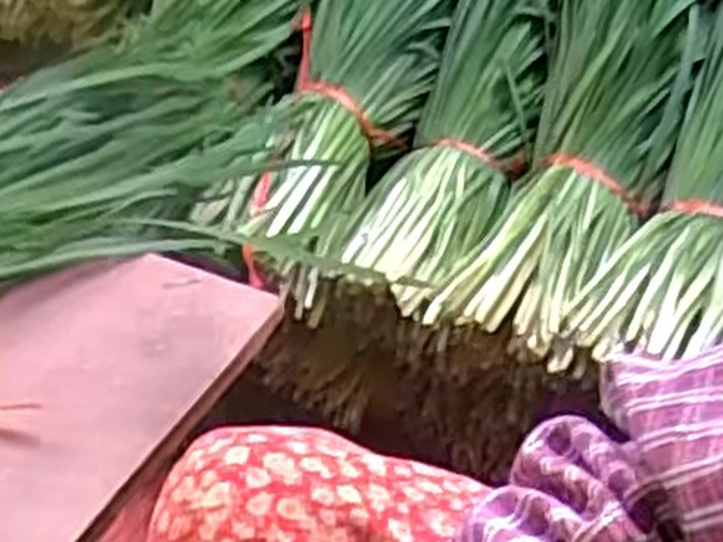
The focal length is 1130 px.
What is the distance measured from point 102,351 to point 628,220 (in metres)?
0.35

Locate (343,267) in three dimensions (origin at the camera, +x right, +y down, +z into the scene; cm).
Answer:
(-1.2, -0.2, 76.4)

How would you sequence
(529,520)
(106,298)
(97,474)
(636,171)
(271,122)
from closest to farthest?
1. (529,520)
2. (97,474)
3. (106,298)
4. (636,171)
5. (271,122)

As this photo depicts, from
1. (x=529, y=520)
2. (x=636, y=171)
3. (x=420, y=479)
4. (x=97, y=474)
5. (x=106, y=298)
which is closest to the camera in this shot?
(x=529, y=520)

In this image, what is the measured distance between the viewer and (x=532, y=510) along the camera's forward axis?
313 millimetres

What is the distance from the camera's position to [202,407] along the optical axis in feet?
1.92

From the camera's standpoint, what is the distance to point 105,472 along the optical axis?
556 millimetres

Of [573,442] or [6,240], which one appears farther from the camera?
[6,240]

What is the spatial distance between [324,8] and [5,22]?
864mm

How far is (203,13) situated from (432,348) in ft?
1.13

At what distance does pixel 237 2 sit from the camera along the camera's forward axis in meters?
0.94

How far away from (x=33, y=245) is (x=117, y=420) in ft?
0.48

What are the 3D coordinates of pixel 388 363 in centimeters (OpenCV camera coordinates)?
(2.1, 7.3, 89.9)

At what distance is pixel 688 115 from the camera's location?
75.7 centimetres

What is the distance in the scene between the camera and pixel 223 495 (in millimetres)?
458

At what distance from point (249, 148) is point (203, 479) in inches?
14.84

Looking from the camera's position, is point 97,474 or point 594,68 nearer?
point 97,474

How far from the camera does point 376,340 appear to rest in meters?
0.88

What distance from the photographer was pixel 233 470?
464mm

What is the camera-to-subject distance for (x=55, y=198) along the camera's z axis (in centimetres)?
70.4

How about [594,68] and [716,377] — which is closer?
[716,377]

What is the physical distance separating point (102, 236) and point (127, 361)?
0.350ft

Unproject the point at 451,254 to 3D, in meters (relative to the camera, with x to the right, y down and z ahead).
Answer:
(0.062, -0.012, 0.778)
